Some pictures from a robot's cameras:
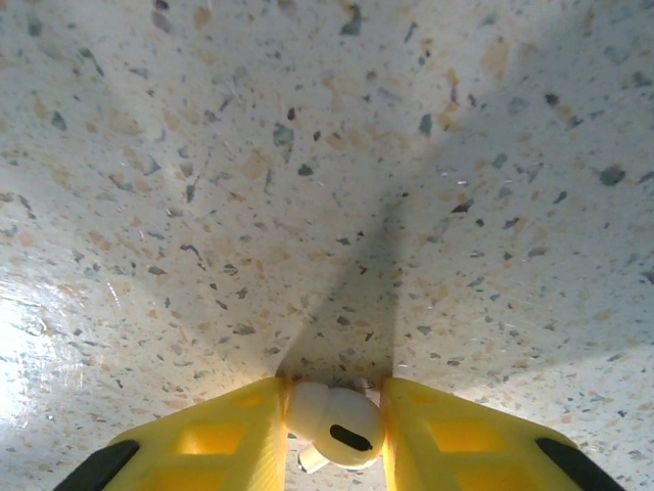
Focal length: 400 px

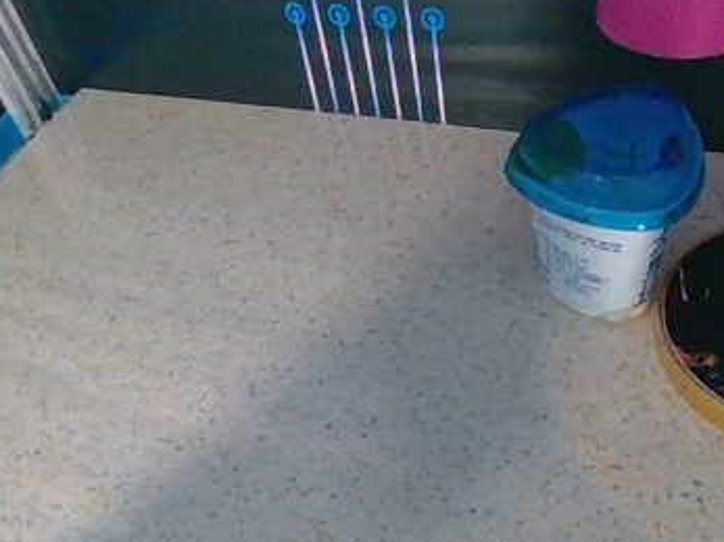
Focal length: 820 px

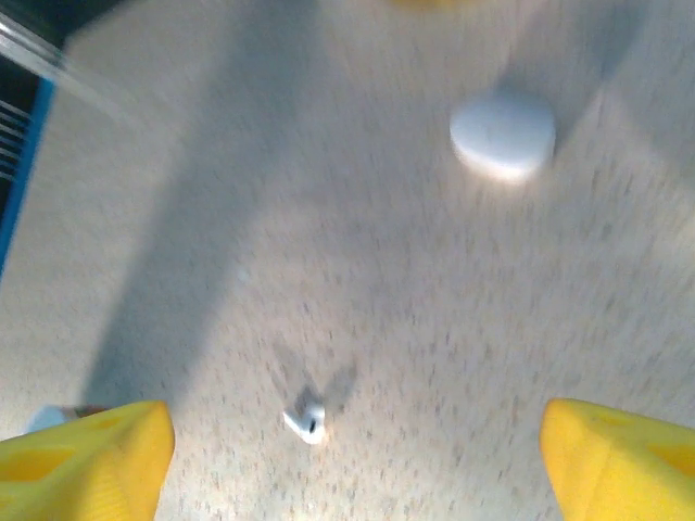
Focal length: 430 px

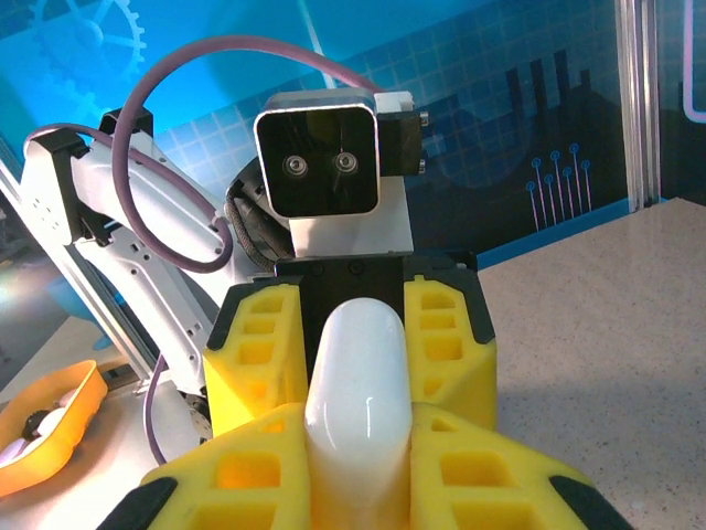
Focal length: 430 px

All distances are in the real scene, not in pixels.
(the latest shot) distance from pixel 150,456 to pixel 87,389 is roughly 22.9cm
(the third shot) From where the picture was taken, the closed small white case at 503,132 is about 23.0cm away.
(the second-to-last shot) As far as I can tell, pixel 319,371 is 28.2cm from the camera.
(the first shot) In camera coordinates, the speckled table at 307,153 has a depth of 6.1cm.
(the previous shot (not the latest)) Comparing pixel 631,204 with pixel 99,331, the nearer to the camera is pixel 631,204.
